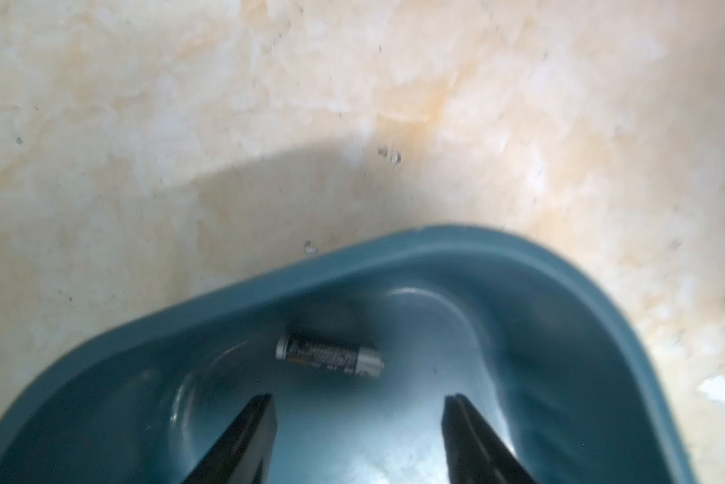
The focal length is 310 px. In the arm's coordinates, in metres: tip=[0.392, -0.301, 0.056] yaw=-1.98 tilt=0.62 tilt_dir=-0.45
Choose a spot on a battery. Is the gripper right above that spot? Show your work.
Battery: at (352, 359)
Going straight down, the gripper lands at: (365, 376)
Offset right in the picture: about -0.005 m
Offset up in the picture: about 0.007 m
Picture right, in the arm's axes = (cos(yaw), sin(yaw)) = (cos(-1.98), sin(-1.98)) = (-0.398, -0.917)
Picture up, in the arm's axes = (-sin(yaw), cos(yaw)) = (0.917, -0.398)
Move = offset right * picture right + offset up * picture up = -0.005 * (-0.398, -0.917) + 0.007 * (0.917, -0.398) = (0.008, 0.002) m
New position = tip + move = (0.392, -0.301) + (0.008, 0.002) = (0.400, -0.299) m
Distance to move = sqrt(0.008^2 + 0.002^2) = 0.008 m
Lined up (within 0.02 m)? 0.008 < 0.02, so yes
